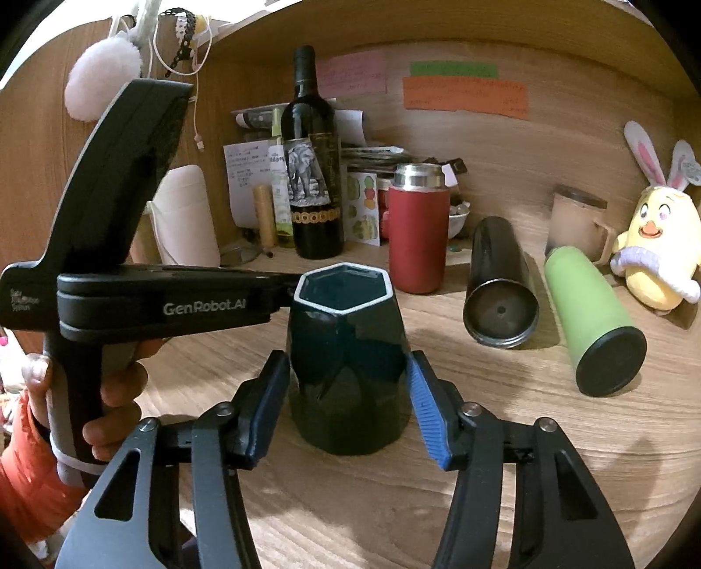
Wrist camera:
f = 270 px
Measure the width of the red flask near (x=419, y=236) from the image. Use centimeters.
5.9
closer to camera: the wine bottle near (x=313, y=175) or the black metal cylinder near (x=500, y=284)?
black metal cylinder
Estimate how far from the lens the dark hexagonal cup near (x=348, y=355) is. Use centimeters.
10.5
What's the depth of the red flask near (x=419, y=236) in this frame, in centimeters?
24.1
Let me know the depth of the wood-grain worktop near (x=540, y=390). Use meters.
0.150
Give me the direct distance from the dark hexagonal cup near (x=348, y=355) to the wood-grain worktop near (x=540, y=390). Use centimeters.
15.6
